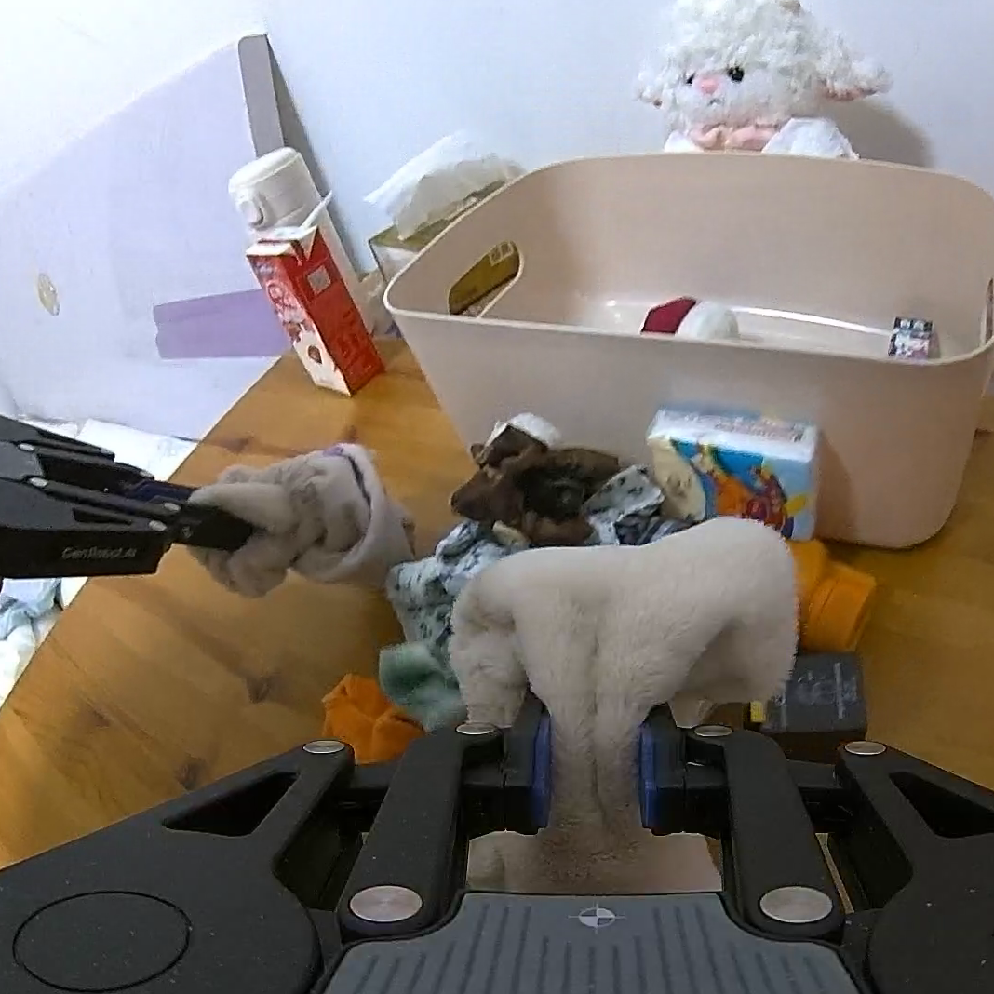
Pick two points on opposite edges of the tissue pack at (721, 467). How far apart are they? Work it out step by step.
Actual size ≈ 6.6 cm
Edges: (650, 455), (816, 484)
Apparent size = sqrt((816 - 650)^2 + (484 - 455)^2) = 169 px
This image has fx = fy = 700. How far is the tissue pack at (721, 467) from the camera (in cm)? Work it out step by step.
Distance from the camera = focal length * actual size / apparent size = 700 * 6.6 / 169 = 27.3 cm
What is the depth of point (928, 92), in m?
0.394
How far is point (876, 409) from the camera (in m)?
0.235
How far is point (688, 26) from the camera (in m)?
0.350
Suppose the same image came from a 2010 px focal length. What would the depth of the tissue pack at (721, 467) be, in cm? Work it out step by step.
Distance from the camera = focal length * actual size / apparent size = 2010 * 6.6 / 169 = 78.5 cm
